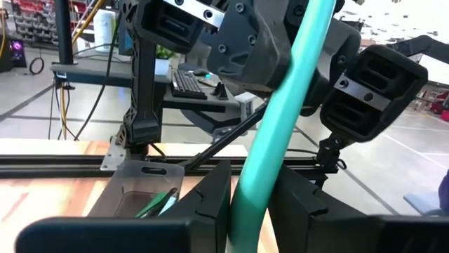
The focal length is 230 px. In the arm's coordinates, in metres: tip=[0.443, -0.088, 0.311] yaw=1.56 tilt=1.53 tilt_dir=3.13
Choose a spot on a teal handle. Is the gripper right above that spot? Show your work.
Teal handle: pixel (276, 105)
Where the gripper would land: (247, 168)
Offset right in the image: about 0.002 m
Offset up in the image: about -0.015 m (measured parallel to the ground, though from here the point appears above the landing spot)
Image right, in the arm's axes = (cos(yaw), sin(yaw)) = (cos(1.56), sin(1.56)) = (0.011, 1.000)
Image up, in the arm's axes = (-sin(yaw), cos(yaw)) = (-1.000, 0.011)
Move = offset right * image right + offset up * image up = 0.002 * (0.011, 1.000) + (-0.015) * (-1.000, 0.011) = (0.015, 0.002) m
Goal = tip + move = (0.443, -0.088) + (0.015, 0.002) = (0.458, -0.086) m
Distance to move = sqrt(0.015^2 + 0.002^2) = 0.015 m
Lined up (within 0.02 m)? 0.015 < 0.02, so yes
